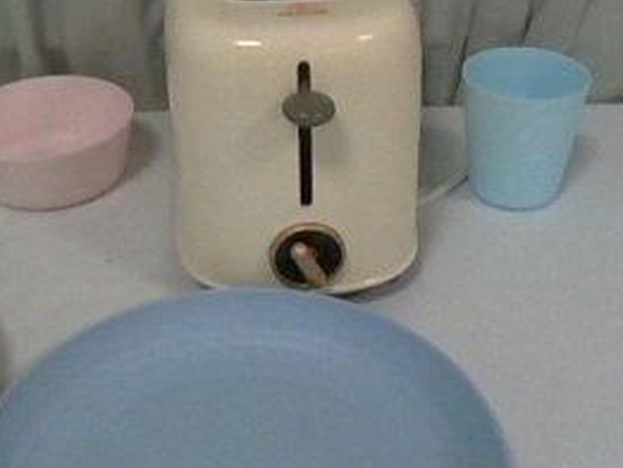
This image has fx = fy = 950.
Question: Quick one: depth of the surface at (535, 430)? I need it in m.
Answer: 0.457m

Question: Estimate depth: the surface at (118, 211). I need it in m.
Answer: 0.610m

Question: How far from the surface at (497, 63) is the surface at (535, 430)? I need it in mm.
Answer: 256mm

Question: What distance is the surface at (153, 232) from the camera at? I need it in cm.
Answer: 59.0cm

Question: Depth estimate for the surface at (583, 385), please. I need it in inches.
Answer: 18.9in

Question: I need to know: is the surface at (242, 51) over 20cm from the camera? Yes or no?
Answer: yes

